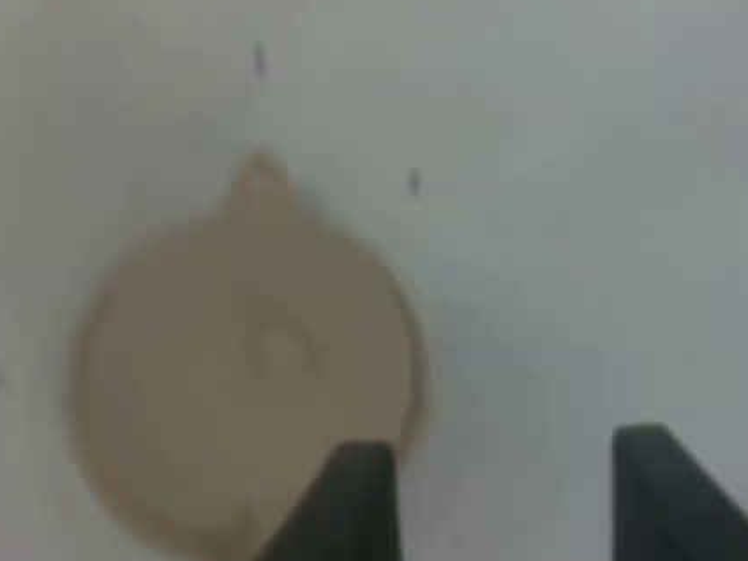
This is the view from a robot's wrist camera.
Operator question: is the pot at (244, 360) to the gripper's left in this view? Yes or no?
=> Yes.
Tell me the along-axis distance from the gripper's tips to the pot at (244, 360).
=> The pot at (244, 360): 19.3cm.
